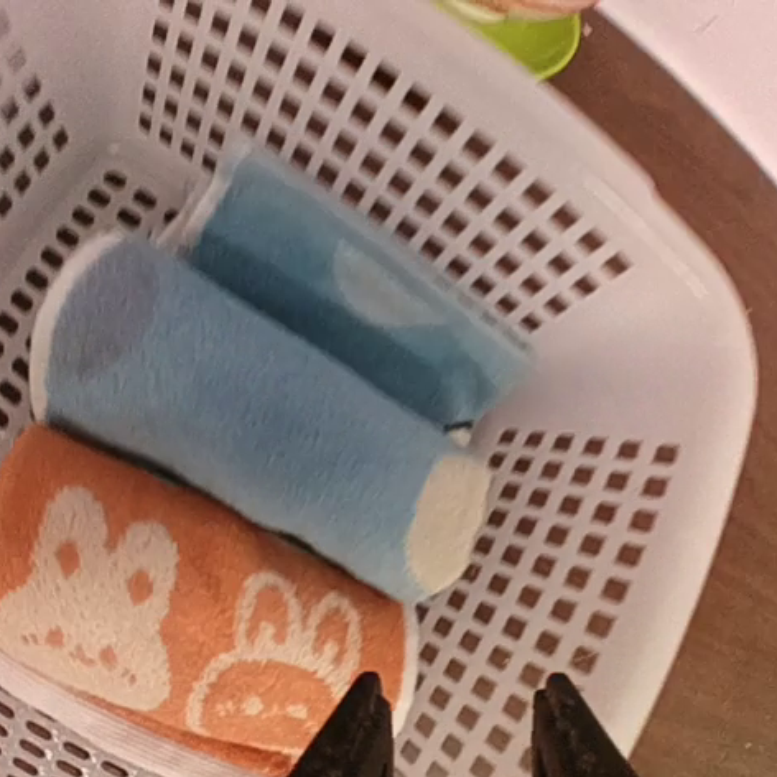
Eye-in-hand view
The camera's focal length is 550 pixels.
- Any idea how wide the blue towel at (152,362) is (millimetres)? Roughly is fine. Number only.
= 47
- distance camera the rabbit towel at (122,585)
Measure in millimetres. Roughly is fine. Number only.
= 116
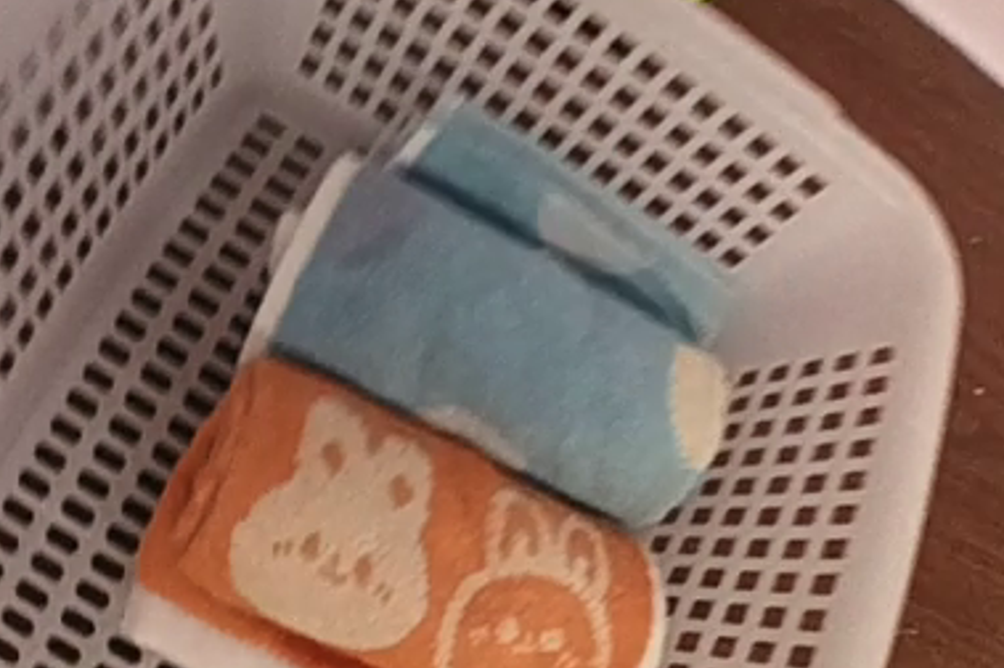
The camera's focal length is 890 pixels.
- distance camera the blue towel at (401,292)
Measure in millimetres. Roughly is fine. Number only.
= 232
